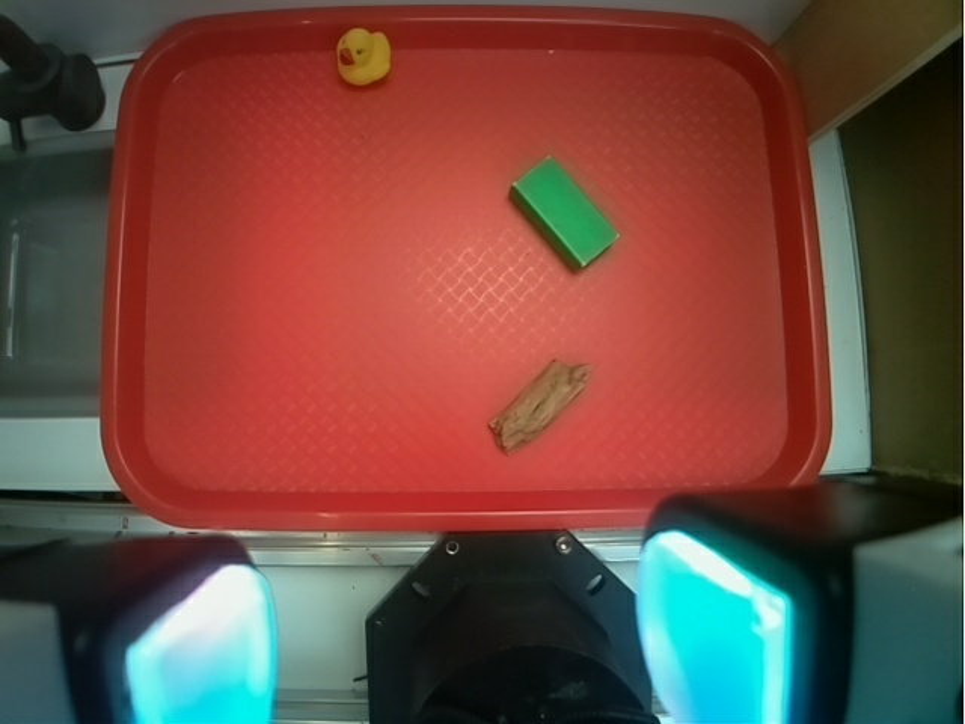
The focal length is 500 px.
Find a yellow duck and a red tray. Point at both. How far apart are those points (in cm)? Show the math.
Yellow duck: at (364, 52), depth ≈ 30.0 cm
Red tray: at (336, 294), depth ≈ 30.4 cm
Difference in the image plane ≈ 15.3 cm
Depth difference = 30.4 - 30.0 = 0.4 cm
Straight-line distance = √(difference in the image plane² + depth difference²) = √(15.3² + 0.4²) = 15.3 cm
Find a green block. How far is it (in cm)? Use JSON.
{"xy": [554, 204], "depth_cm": 29.8}
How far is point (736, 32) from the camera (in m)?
0.302
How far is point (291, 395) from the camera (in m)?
0.299
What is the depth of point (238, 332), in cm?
30.2
